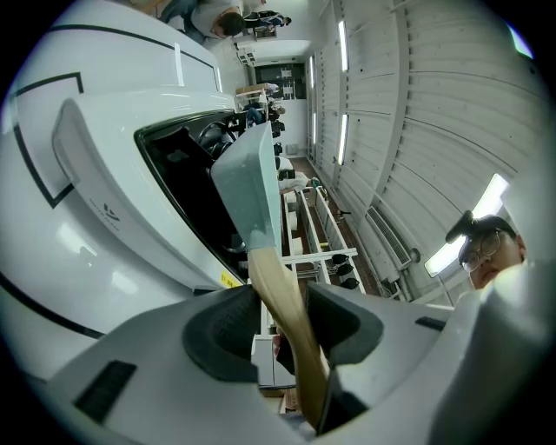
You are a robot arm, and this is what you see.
From where the picture was taken, point x=278, y=111 is about 3.1 m away.
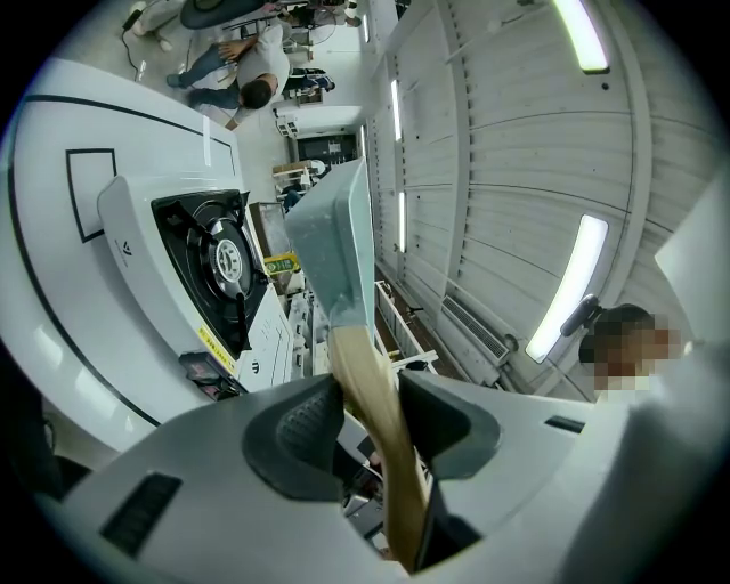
From where the picture was taken, point x=427, y=284 is about 3.6 m away.
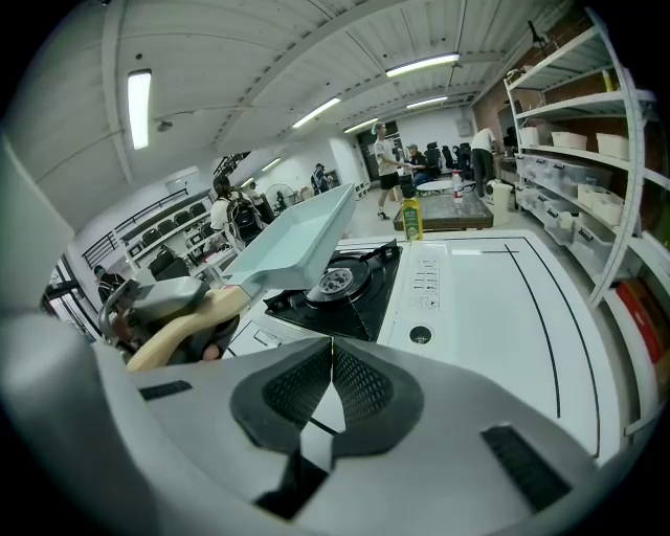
From where the picture was taken, point x=353, y=120 is about 4.3 m away.
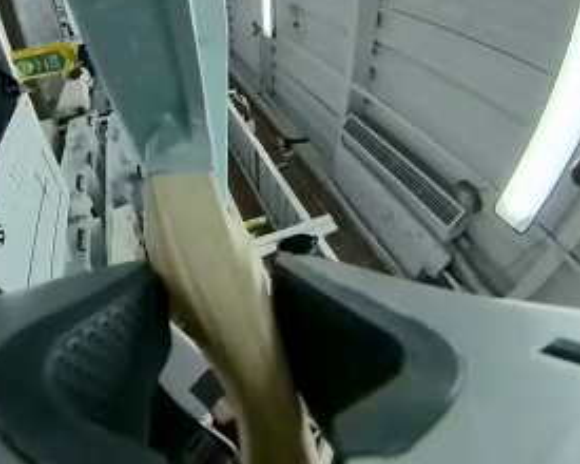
From where the picture was taken, point x=30, y=117 is about 0.3 m away.
